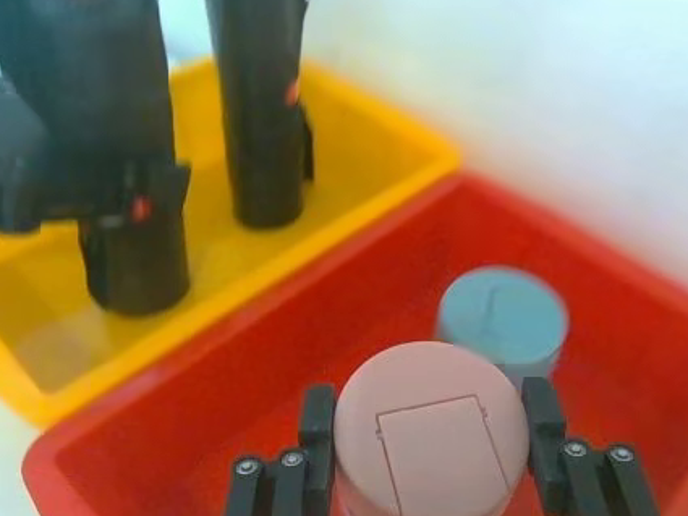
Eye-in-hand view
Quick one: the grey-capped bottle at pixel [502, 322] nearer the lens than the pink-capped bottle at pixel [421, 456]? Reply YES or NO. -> NO.
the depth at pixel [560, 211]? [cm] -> It's roughly 34.5 cm from the lens.
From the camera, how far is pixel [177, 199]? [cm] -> About 29.7 cm.
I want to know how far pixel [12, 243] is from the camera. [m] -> Roughly 0.364 m.
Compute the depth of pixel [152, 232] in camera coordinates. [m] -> 0.302 m or so.
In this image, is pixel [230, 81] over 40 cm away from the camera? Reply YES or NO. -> NO.
